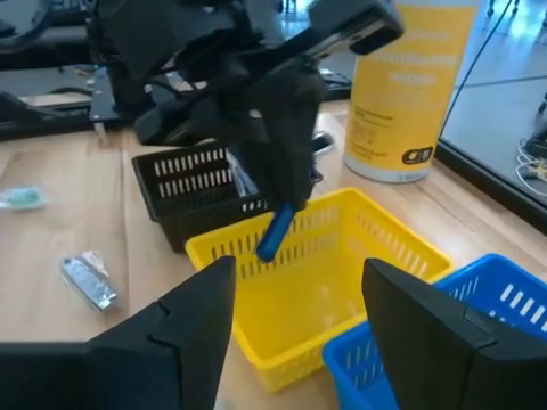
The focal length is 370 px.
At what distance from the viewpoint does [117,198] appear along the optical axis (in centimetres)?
40.1

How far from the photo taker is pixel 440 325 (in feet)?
0.220

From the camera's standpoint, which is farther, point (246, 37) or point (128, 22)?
point (246, 37)

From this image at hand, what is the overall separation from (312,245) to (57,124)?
42.3 centimetres

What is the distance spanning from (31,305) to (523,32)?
606.2cm

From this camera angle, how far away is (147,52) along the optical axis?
0.592ft

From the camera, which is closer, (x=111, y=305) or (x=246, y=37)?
(x=246, y=37)

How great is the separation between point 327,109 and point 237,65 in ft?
1.406

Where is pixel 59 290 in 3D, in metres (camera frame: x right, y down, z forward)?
(-0.172, 0.069, 0.295)

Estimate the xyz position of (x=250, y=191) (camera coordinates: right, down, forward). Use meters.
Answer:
(-0.022, -0.012, 0.351)

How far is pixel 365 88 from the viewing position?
39.3 centimetres

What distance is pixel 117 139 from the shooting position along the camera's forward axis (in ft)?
1.694

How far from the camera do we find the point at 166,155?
1.200 feet

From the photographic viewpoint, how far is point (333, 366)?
0.611 feet

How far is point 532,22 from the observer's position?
4.857 metres

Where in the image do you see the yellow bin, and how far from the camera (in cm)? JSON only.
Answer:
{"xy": [308, 273], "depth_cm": 31.1}

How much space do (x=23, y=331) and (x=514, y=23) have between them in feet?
20.062

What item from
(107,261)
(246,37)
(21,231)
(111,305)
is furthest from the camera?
(21,231)
